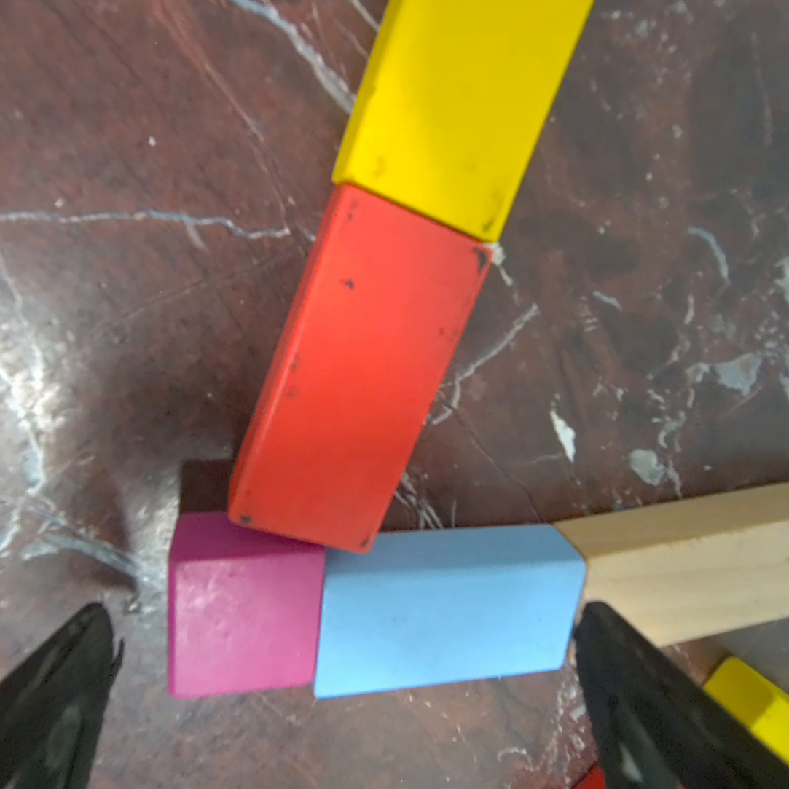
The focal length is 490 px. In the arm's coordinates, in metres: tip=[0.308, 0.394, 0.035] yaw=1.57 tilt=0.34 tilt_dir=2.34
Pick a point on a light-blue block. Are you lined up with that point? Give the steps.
Light-blue block: at (453, 605)
Where the gripper would land: (339, 607)
Offset right in the image ≈ 0.025 m
Offset up in the image ≈ -0.004 m
Image right, in the arm's axes = (cos(yaw), sin(yaw)) = (cos(1.57), sin(1.57)) = (0.001, 1.000)
Image up, in the arm's axes = (-sin(yaw), cos(yaw)) = (-1.000, 0.001)
Move = offset right * image right + offset up * image up = 0.025 * (0.001, 1.000) + (-0.004) * (-1.000, 0.001) = (0.004, 0.025) m
Target = tip + move = (0.308, 0.394) + (0.004, 0.025) = (0.312, 0.419) m
Distance to move = sqrt(0.004^2 + 0.025^2) = 0.025 m
Lined up (within 0.02 m)? 0.025 >= 0.02, so no
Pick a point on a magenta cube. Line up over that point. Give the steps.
Magenta cube: at (245, 578)
Where the gripper would land: (339, 607)
Offset right in the image ≈ -0.019 m
Offset up in the image ≈ 0.009 m
Image right, in the arm's axes = (cos(yaw), sin(yaw)) = (cos(1.57), sin(1.57)) = (0.001, 1.000)
Image up, in the arm's axes = (-sin(yaw), cos(yaw)) = (-1.000, 0.001)
Move = offset right * image right + offset up * image up = -0.019 * (0.001, 1.000) + 0.009 * (-1.000, 0.001) = (-0.009, -0.019) m
Target = tip + move = (0.308, 0.394) + (-0.009, -0.019) = (0.299, 0.375) m
Distance to move = sqrt((-0.009)^2 + (-0.019)^2) = 0.021 m
Lined up before moving (within 0.02 m)? 0.021 >= 0.02, so no
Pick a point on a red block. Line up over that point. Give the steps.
Red block: at (395, 274)
Where the gripper would land: (339, 607)
Offset right in the image ≈ 0.009 m
Offset up in the image ≈ 0.063 m
Image right, in the arm's axes = (cos(yaw), sin(yaw)) = (cos(1.57), sin(1.57)) = (0.001, 1.000)
Image up, in the arm's axes = (-sin(yaw), cos(yaw)) = (-1.000, 0.001)
Move = offset right * image right + offset up * image up = 0.009 * (0.001, 1.000) + 0.063 * (-1.000, 0.001) = (-0.063, 0.009) m
Target = tip + move = (0.308, 0.394) + (-0.063, 0.009) = (0.245, 0.403) m
Distance to move = sqrt((-0.063)^2 + 0.009^2) = 0.064 m
Lined up before moving (within 0.02 m)? 0.064 >= 0.02, so no
